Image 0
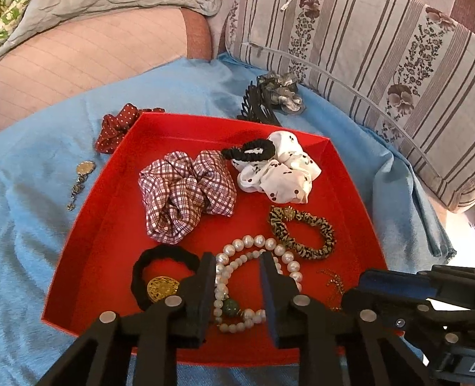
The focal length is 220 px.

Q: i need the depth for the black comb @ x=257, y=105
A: From the lens, the black comb @ x=257, y=105 is about 302 mm away.
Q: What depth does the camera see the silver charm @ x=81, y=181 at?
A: From the lens, the silver charm @ x=81, y=181 is about 199 mm away.
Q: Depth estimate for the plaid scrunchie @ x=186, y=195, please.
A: From the lens, the plaid scrunchie @ x=186, y=195 is about 158 mm away.
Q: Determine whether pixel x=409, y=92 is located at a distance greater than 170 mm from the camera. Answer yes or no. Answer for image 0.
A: yes
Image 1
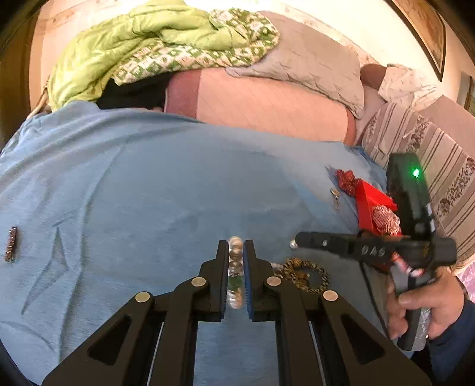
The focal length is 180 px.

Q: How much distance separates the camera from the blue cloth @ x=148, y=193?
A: Relative to the camera, the blue cloth @ x=148, y=193 sits at a depth of 246 mm.
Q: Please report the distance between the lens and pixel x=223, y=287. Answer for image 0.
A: From where the picture was taken, pixel x=223, y=287 is about 138 mm away.
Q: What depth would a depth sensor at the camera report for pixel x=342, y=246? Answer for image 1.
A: The picture puts pixel x=342, y=246 at a depth of 139 mm.
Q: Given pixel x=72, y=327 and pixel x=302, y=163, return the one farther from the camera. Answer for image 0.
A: Ranking pixel x=72, y=327 and pixel x=302, y=163 by depth, the farther comes out as pixel x=302, y=163.
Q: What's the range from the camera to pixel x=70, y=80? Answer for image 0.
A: The distance from the camera to pixel x=70, y=80 is 343 mm.
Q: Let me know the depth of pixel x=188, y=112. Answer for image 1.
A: Pixel x=188, y=112 is at a depth of 512 mm.
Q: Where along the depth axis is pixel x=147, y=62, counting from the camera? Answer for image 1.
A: Pixel x=147, y=62 sits 391 mm from the camera.
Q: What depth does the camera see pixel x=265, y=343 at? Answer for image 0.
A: The estimated depth of pixel x=265, y=343 from the camera is 120 mm.
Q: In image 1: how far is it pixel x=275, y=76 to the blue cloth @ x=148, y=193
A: From pixel x=275, y=76 to the blue cloth @ x=148, y=193 it is 552 mm.
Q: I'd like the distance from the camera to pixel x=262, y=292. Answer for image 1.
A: The distance between the camera and pixel x=262, y=292 comes out to 75 mm.
